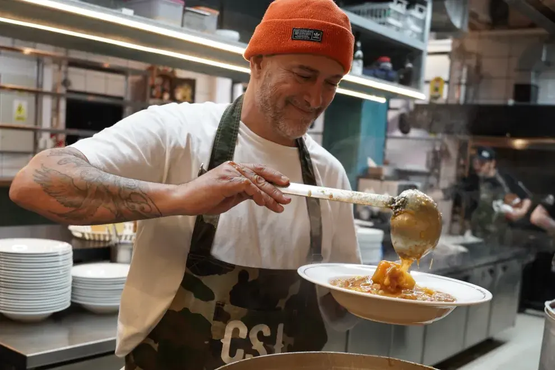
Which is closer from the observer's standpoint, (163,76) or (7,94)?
(7,94)

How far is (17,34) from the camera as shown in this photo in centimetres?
219

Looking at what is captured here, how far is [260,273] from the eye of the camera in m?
1.43

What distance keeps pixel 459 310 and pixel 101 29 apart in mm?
2890

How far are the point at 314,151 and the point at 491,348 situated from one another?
117 inches

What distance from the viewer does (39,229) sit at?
9.44ft

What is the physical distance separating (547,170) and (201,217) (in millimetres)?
4071

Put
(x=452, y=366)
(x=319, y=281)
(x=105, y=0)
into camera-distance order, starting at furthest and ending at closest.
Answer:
1. (x=452, y=366)
2. (x=105, y=0)
3. (x=319, y=281)

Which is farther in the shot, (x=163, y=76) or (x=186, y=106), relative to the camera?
(x=163, y=76)

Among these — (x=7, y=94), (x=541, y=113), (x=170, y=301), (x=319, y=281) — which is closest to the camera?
(x=319, y=281)

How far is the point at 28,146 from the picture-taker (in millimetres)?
5684

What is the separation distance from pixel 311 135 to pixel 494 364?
2527 mm

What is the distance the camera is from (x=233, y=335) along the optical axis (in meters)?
1.39

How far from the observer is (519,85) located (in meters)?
4.83

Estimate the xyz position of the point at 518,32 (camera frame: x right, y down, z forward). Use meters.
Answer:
(2.11, -1.34, 4.77)

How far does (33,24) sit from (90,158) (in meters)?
0.96

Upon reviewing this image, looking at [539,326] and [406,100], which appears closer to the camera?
[539,326]

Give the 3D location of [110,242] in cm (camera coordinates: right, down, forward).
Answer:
(-81, 28, 263)

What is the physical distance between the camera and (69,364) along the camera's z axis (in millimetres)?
1735

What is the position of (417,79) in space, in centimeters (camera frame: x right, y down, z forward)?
(103, -78, 401)

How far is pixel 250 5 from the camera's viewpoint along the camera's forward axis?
3031 mm

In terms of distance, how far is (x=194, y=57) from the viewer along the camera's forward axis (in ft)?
7.98

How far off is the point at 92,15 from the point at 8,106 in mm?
4328
